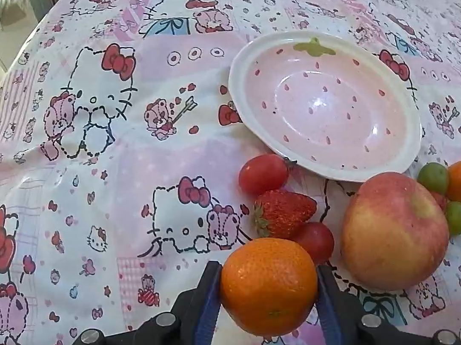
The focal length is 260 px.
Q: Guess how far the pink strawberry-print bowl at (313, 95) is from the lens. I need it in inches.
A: 10.0 inches
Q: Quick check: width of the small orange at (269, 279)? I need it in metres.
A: 0.038 metres
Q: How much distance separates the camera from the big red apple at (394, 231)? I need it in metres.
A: 0.138 metres
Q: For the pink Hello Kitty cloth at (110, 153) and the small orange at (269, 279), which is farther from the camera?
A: The pink Hello Kitty cloth
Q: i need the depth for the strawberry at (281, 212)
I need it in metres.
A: 0.163 metres
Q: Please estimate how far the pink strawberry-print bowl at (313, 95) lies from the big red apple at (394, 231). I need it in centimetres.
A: 17.4 centimetres
